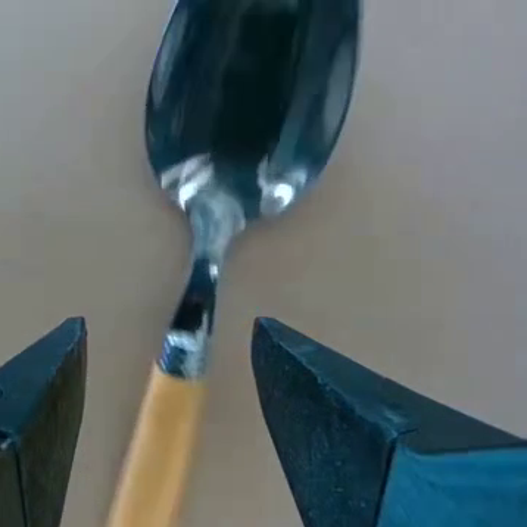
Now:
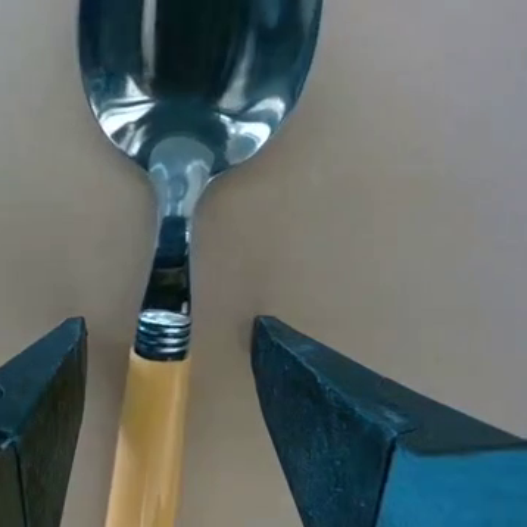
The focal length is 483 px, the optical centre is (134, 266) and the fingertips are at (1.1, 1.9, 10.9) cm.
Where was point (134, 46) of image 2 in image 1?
[196, 119]
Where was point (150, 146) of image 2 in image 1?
[193, 198]
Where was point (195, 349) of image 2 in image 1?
[214, 373]
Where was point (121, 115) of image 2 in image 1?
[171, 174]
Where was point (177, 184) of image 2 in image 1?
[212, 230]
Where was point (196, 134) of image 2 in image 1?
[235, 189]
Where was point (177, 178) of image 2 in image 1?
[213, 225]
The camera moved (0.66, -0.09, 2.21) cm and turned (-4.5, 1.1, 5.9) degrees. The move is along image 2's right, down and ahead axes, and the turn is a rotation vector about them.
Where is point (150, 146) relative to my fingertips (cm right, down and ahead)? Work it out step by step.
Same point in image 1: (193, 198)
Lens distortion: small
Corrected for the turn = (193, 198) rotated by (4.5, -1.1, -5.9) degrees = (175, 154)
Parallax in x = 175 - 150 = 25 px
Pixels from centre = 175 - 134 = 41 px
Depth = (focal length · move right - pixels from centre · move ahead) / parallax = (483 · 0.66 - 41 · 2.21) / 25 = (318.78 - 90.61) / 25 = 228.17 / 25 = 9.1 cm
Right of the camera = (x - centre x) · depth / focal length = (150 - 134) · 9.1 / 483 = 0.3 cm
Down from the camera = (y - centre y) · depth / focal length = (146 - 266) · 9.1 / 483 = -2.3 cm
Offset = (right, down, depth) - fingertips = (0.3, -2.3, 9.1) - (1.1, 1.9, 10.9) = (-0.8, -4.2, -1.8) cm
Between the fingers? no
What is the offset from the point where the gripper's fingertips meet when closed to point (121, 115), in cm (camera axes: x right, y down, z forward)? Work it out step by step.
Same point in image 1: (171, 174)
Lens distortion: small
Corrected for the turn = (171, 174) rotated by (4.5, -1.1, -5.9) degrees = (151, 131)
Parallax in x = 151 - 121 = 30 px
Pixels from centre = 151 - 134 = 17 px
Depth = (focal length · move right - pixels from centre · move ahead) / parallax = (483 · 0.66 - 17 · 2.21) / 30 = (318.78 - 37.57) / 30 = 281.21 / 30 = 9.4 cm
Right of the camera = (x - centre x) · depth / focal length = (121 - 134) · 9.4 / 483 = -0.3 cm
Down from the camera = (y - centre y) · depth / focal length = (115 - 266) · 9.4 / 483 = -2.9 cm
Offset = (right, down, depth) - fingertips = (-0.3, -2.9, 9.4) - (1.1, 1.9, 10.9) = (-1.4, -4.8, -1.5) cm
Between the fingers? no
